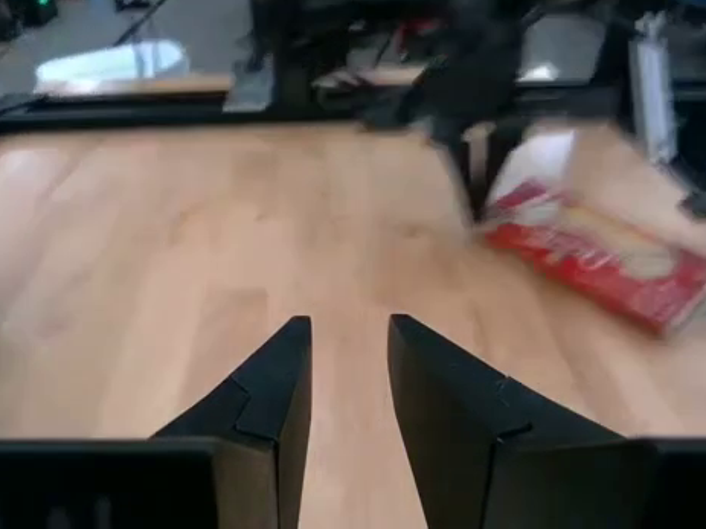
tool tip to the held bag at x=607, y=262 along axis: 24 centimeters
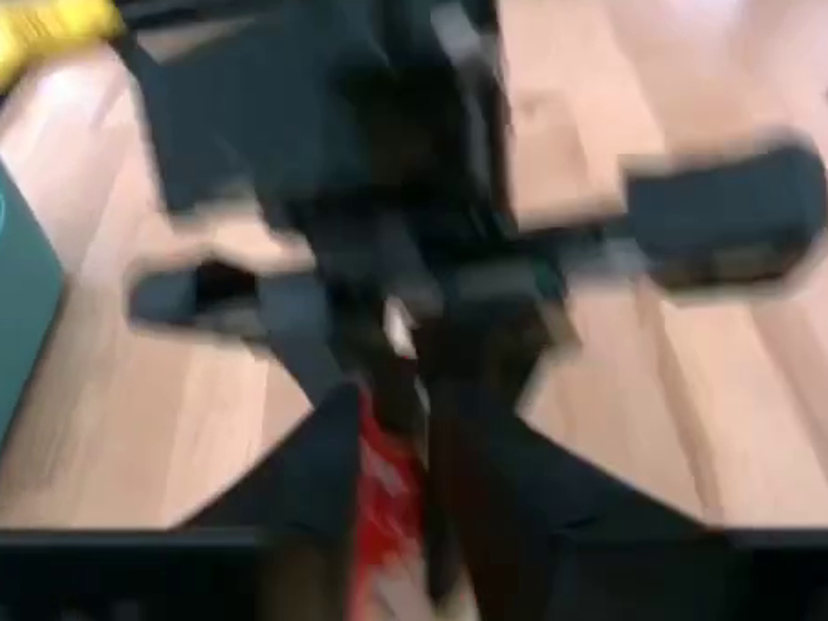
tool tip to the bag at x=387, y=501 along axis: 3 centimeters
